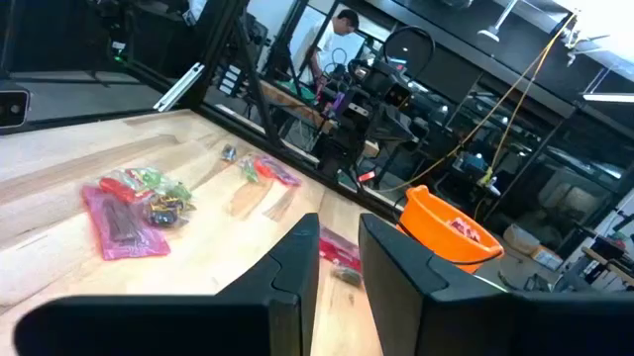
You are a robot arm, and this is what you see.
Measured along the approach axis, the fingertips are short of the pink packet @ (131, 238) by 0.178 meters.
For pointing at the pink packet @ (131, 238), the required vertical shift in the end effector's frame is down.
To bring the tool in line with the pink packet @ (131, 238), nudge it left.
